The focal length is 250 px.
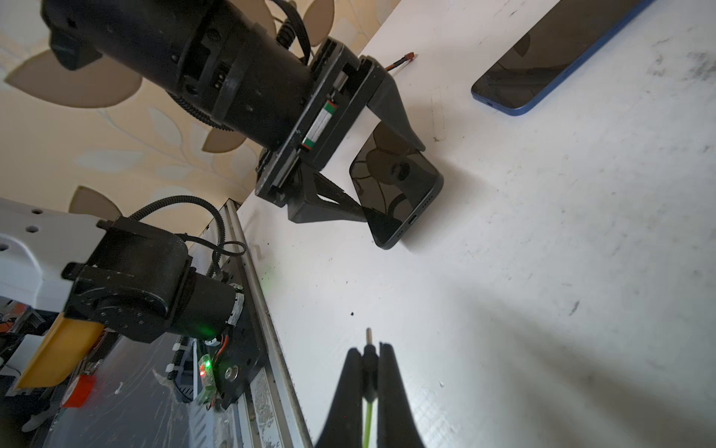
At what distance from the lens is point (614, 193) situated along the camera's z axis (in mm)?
146

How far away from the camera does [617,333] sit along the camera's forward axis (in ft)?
0.392

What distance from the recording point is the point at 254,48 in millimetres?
141

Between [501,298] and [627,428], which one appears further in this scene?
[501,298]

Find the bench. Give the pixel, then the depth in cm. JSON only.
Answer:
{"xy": [543, 232], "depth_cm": 15.9}

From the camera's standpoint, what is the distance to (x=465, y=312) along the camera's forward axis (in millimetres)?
164

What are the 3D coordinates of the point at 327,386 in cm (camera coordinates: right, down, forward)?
(-2.9, 12.3, 19.8)

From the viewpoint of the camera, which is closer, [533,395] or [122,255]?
[533,395]

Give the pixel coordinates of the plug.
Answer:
[368, 334]

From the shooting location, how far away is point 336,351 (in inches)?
8.18

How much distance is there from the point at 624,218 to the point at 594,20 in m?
0.171

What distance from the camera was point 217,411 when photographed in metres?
0.239

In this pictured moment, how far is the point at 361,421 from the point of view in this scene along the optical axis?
64 millimetres

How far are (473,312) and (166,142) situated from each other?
0.563 m

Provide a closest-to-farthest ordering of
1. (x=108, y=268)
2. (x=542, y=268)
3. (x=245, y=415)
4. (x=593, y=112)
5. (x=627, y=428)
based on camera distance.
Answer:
1. (x=627, y=428)
2. (x=542, y=268)
3. (x=593, y=112)
4. (x=108, y=268)
5. (x=245, y=415)

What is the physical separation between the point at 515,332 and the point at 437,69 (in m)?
0.293

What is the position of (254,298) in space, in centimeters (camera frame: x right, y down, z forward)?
(-13.5, 9.1, 31.0)

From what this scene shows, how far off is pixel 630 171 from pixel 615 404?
118 mm

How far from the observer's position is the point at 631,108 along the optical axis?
0.533 ft
